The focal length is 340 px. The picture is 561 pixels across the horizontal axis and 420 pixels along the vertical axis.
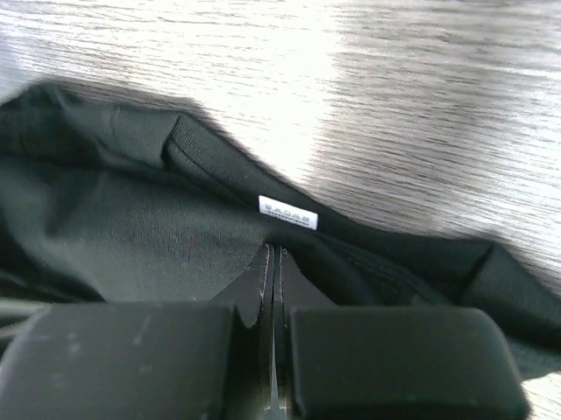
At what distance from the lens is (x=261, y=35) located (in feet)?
0.347

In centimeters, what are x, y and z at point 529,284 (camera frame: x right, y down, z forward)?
(7.8, 2.4, 10.7)

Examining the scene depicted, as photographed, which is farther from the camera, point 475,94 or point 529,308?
point 529,308

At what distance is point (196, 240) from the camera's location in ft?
0.479

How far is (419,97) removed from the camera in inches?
3.72

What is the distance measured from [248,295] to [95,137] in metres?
0.125

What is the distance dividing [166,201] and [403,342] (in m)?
0.131

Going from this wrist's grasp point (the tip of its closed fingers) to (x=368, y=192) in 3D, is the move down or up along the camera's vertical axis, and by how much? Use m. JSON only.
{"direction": "up", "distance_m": 0.024}

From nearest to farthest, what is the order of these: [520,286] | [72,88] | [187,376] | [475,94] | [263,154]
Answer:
[187,376]
[475,94]
[520,286]
[263,154]
[72,88]

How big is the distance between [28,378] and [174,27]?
11.9 centimetres

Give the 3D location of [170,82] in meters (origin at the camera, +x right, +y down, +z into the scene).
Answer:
(-0.044, -0.050, 0.134)

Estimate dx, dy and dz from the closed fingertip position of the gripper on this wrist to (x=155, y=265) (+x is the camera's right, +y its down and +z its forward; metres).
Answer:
(-0.055, 0.008, 0.007)

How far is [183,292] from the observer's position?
0.520ft

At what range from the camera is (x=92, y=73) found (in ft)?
0.502

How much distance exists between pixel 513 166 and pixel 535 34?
0.109 ft

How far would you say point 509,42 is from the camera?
7.9cm

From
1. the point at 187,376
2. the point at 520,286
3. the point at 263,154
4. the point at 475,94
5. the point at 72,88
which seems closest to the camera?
the point at 187,376

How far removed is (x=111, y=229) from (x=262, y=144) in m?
0.084

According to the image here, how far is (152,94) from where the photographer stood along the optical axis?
0.467 feet

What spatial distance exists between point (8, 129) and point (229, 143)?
137 mm

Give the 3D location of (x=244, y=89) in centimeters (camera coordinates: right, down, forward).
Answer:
(-1.3, -4.2, 12.0)

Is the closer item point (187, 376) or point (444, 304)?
point (187, 376)

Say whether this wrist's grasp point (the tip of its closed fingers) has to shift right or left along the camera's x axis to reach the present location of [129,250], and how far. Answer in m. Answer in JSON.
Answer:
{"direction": "left", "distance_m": 0.068}

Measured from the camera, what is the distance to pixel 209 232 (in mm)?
143

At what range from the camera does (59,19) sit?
0.471ft

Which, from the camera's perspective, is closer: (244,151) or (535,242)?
(535,242)

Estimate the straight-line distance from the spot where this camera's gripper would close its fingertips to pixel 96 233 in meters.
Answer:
0.086
